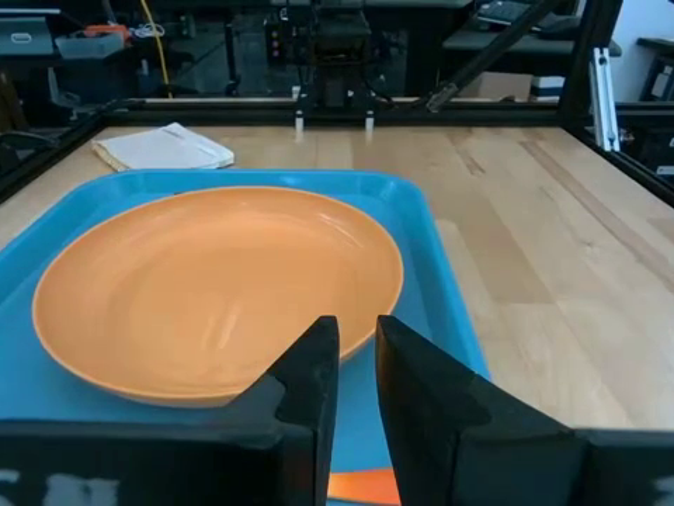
**Question:** Length of the straight line joining the plate @ <216, 287> and the spot at pixel <4, 273>?
**Answer:** 166 mm.

**Question:** Find the real distance, not the image one, between the tray @ <443, 267> and the spot at pixel <301, 197>.
**Answer:** 144 mm.

**Question:** is the spot at pixel <4, 273> closer than 500 mm to the camera
**Answer:** Yes.

**Question:** What's the distance to the plate @ <216, 287> from the camera position?
**Answer:** 352 mm.

**Question:** Of the spot at pixel <348, 121> and the tray @ <443, 267>, is the latter farther from the camera?
**Answer:** No.

**Question:** Tell me the distance between the camera and the spot at pixel <358, 273>.
**Answer:** 358 mm.

